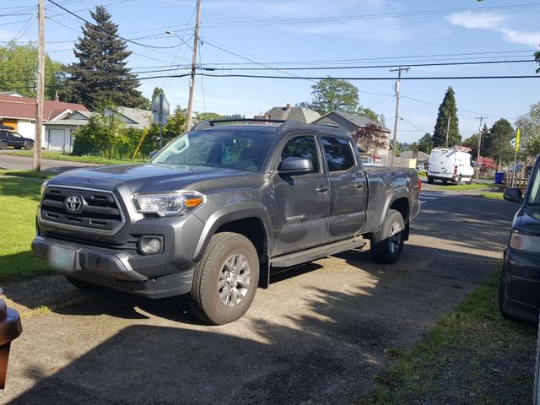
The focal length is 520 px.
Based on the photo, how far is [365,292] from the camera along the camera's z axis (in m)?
6.42

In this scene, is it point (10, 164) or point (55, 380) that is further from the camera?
point (10, 164)

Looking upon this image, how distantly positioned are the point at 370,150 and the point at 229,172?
174 feet

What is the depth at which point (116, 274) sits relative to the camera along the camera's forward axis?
14.0 ft

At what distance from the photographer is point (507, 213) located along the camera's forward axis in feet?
57.1

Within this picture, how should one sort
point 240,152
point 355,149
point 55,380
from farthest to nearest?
point 355,149
point 240,152
point 55,380

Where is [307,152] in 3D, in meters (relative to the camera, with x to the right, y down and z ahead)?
(0.46, -0.62, 6.38)

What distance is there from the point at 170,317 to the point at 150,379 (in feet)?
4.48

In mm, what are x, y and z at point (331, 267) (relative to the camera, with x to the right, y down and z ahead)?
(917, 968, 7750)

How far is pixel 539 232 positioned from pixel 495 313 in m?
1.36

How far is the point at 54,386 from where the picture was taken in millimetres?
3625

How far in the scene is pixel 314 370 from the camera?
13.3ft

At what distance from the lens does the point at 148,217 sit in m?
4.44

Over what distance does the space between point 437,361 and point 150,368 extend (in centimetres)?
233

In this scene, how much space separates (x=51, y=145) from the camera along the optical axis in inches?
2240

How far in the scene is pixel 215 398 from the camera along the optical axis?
140 inches

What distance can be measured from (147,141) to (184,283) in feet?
123

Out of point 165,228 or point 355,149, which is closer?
point 165,228

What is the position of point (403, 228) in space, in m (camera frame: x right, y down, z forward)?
(2.16, 0.42, 8.35)

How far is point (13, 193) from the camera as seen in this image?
13727 millimetres

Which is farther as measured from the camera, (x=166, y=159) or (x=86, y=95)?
(x=86, y=95)

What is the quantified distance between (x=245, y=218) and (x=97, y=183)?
1429 mm

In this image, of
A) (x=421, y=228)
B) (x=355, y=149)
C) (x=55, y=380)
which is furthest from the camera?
(x=421, y=228)
